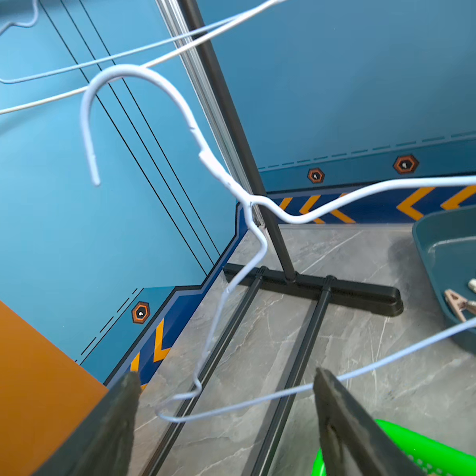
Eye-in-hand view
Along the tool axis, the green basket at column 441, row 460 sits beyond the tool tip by 6.8 cm.
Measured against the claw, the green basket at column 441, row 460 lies right.
